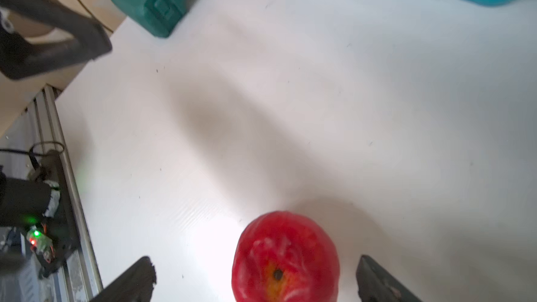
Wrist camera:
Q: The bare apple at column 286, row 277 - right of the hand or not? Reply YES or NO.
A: YES
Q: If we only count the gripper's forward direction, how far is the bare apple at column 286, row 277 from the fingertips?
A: 15 millimetres
